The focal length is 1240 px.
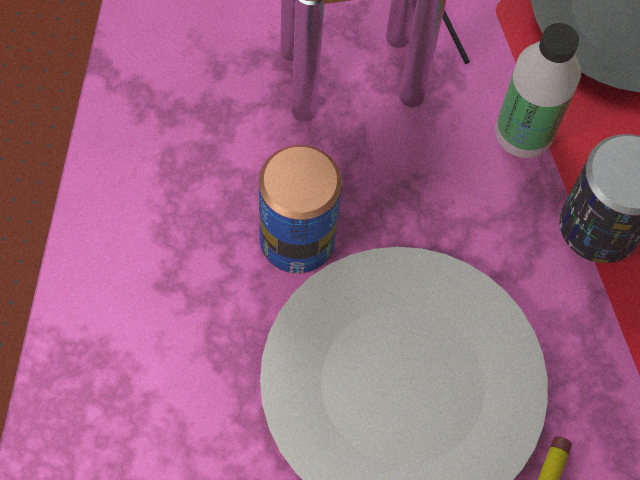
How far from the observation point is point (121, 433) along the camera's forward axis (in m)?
1.022

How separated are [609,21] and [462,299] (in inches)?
12.98

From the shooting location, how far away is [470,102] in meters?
1.160

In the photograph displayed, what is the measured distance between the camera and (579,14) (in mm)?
1198

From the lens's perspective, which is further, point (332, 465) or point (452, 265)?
point (452, 265)

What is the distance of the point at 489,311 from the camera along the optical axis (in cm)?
106.4

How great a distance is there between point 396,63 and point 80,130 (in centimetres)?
30.1

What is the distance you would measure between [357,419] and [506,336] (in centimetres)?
14.6

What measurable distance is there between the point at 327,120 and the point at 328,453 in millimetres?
314

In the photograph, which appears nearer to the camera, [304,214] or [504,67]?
[304,214]

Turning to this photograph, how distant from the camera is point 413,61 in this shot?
108.7cm

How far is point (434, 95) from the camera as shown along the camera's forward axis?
116.2 centimetres

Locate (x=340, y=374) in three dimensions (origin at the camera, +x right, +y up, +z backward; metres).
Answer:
(0.017, -0.113, -1.045)

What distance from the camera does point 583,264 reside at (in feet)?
3.604

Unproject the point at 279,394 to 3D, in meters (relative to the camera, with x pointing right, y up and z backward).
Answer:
(-0.033, -0.127, -1.026)

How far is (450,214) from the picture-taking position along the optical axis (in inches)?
43.83

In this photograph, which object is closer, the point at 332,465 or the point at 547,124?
the point at 332,465
